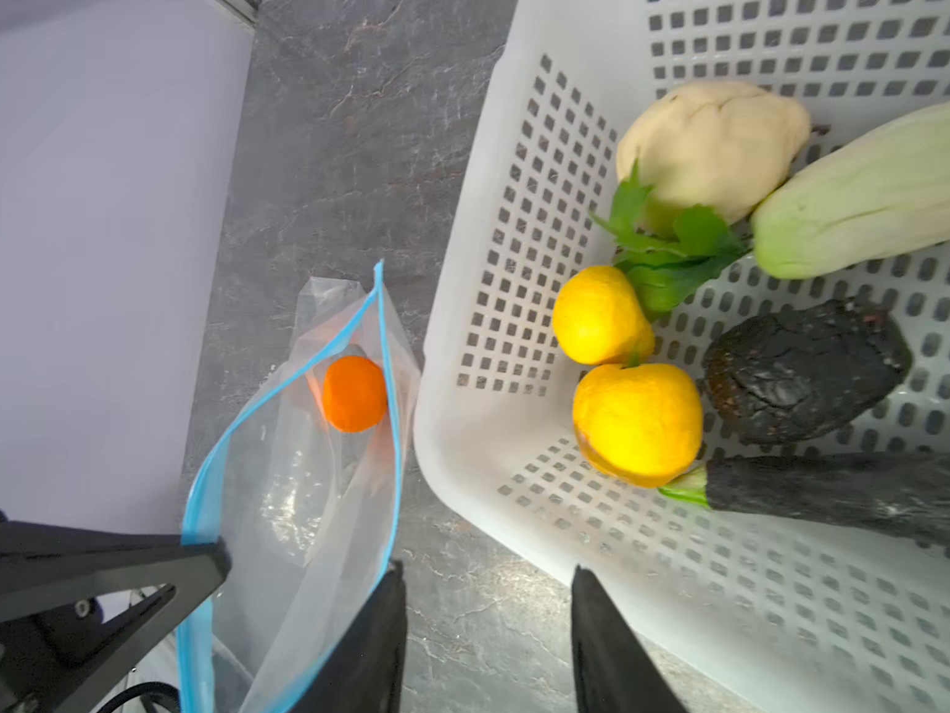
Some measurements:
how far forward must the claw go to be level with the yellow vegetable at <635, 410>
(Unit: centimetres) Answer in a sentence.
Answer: Moving straight along its axis, the tool tip reaches the level of the yellow vegetable at <635, 410> after 10.2 cm.
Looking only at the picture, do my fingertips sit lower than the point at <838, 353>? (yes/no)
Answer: Yes.
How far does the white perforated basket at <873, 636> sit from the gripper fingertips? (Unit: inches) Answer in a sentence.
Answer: The separation between the fingertips and the white perforated basket at <873, 636> measures 6.5 in.
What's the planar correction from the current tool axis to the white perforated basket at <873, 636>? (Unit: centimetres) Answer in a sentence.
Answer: The in-plane displacement from the gripper axis to the white perforated basket at <873, 636> amounts to 14.5 cm right and 7.0 cm down.
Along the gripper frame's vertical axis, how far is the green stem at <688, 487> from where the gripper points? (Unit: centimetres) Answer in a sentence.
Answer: The up/down offset of the green stem at <688, 487> from the tool axis, in gripper coordinates, is 6.2 cm down.
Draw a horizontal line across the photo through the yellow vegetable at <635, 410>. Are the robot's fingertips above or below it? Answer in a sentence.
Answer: In the photo, the robot's fingertips are below the yellow vegetable at <635, 410>.
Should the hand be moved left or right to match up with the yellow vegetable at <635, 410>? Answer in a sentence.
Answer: To center on the yellow vegetable at <635, 410>, the arm must translate right.
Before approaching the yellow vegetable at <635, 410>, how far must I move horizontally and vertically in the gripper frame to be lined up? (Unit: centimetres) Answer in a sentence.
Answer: In the gripper frame, pointing the fingers straight at the yellow vegetable at <635, 410> calls for a shift of 7.2 cm right and 2.2 cm down.
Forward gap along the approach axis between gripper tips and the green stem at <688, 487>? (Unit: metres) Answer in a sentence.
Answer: In the pointing direction, the distance still to close between the jaws and the green stem at <688, 487> is 0.098 m.
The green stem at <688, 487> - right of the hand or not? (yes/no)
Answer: yes
